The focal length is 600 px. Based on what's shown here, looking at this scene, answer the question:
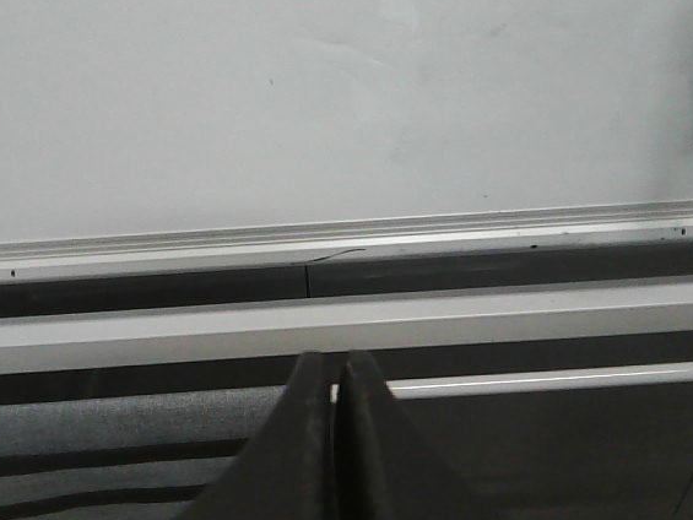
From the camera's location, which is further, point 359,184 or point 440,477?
point 359,184

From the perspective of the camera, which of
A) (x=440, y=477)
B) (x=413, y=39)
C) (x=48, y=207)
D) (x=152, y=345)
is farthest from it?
(x=152, y=345)

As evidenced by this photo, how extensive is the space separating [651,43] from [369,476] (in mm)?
201

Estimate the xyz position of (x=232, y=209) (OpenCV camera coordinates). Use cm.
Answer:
(-4.7, -2.1, 24.8)

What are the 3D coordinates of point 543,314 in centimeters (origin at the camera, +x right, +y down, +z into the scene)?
(9.3, 2.5, 29.0)

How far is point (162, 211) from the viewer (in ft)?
0.810

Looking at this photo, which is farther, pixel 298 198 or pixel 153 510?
pixel 153 510

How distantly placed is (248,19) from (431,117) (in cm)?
7.5

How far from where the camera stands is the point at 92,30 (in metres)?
0.200

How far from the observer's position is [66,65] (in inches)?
8.16

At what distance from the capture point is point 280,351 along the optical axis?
0.300 meters

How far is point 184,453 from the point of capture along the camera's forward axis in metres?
0.340

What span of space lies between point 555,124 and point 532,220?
0.044 m

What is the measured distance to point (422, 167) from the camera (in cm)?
24.0

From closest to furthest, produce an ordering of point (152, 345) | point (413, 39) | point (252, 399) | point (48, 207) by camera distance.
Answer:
1. point (413, 39)
2. point (48, 207)
3. point (152, 345)
4. point (252, 399)

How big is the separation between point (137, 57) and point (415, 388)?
21.1 cm

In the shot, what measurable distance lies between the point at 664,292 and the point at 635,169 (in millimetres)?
76

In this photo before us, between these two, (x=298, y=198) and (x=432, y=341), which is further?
(x=432, y=341)

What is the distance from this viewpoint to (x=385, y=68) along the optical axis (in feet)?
0.701

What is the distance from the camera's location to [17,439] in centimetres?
32.5

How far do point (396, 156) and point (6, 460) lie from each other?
271 millimetres

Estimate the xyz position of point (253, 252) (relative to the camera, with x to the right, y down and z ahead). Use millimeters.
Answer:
(-40, -3, 257)

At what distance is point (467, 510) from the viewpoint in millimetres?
69
